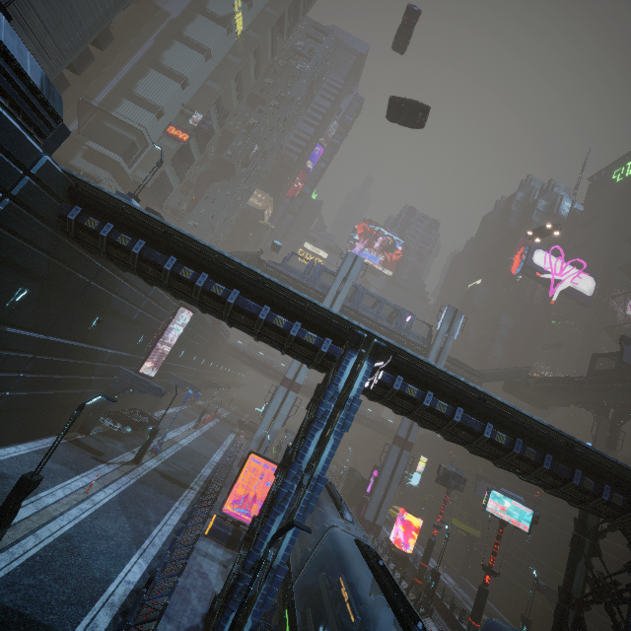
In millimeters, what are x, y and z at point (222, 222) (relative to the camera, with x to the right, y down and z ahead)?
(-19971, -19971, 67625)

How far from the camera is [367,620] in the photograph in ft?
34.4

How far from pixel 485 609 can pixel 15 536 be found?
3600 centimetres

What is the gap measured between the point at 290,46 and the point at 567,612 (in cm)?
9658

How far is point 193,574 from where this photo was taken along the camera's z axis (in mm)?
13883

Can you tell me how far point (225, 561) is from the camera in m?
15.9

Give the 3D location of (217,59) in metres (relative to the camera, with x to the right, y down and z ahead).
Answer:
(-14.78, -38.54, 47.53)

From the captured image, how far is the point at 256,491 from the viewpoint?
28.0 meters

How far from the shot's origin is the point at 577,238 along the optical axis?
68625mm

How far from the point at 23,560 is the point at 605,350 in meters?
67.9

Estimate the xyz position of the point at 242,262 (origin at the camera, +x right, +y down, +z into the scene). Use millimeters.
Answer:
(-2730, -1961, 11727)

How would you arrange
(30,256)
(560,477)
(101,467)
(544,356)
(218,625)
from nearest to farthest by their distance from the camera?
1. (218,625)
2. (30,256)
3. (560,477)
4. (101,467)
5. (544,356)

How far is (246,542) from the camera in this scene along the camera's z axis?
12.6m

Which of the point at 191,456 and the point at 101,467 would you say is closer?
the point at 101,467

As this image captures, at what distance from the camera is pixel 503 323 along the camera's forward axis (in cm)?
7356

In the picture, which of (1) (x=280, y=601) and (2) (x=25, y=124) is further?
(1) (x=280, y=601)

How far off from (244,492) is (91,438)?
36.7ft

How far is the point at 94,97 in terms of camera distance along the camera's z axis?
40.8 meters

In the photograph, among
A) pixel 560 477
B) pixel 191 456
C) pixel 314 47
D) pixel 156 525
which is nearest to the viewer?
pixel 560 477

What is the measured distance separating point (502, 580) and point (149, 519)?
34.2 meters

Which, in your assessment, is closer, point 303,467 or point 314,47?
point 303,467

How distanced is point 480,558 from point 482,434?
32.9 m

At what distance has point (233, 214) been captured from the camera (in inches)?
2702
